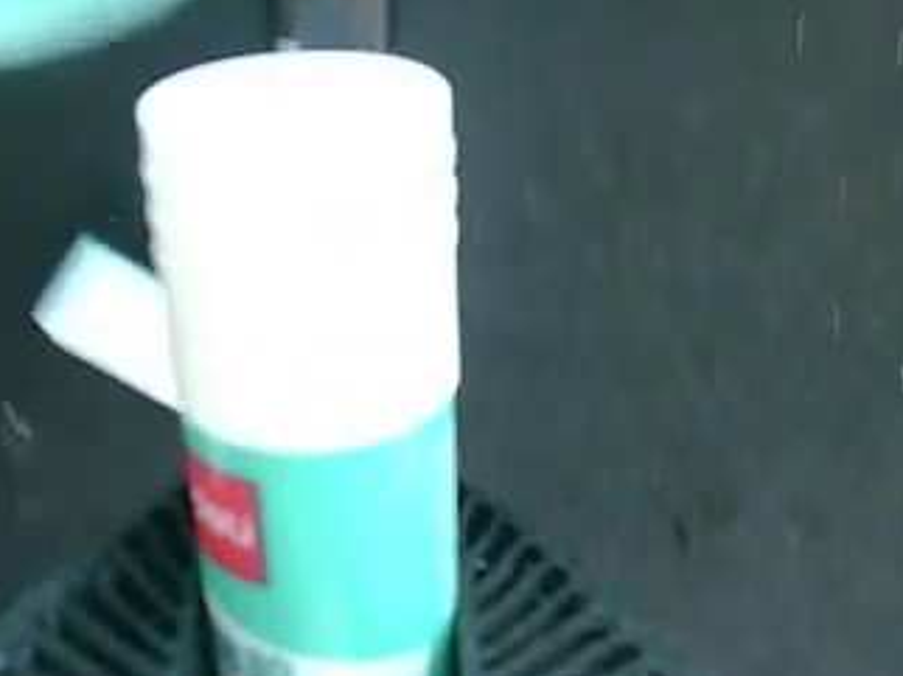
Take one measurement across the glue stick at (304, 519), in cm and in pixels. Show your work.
Real size ≈ 2.2 cm
Endpoints: (194, 525), (454, 511)
Size in the image = √((454 − 194)² + (525 − 511)²) = 260 px
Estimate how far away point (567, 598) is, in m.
0.11
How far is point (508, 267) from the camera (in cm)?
23.2
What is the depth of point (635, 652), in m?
0.10
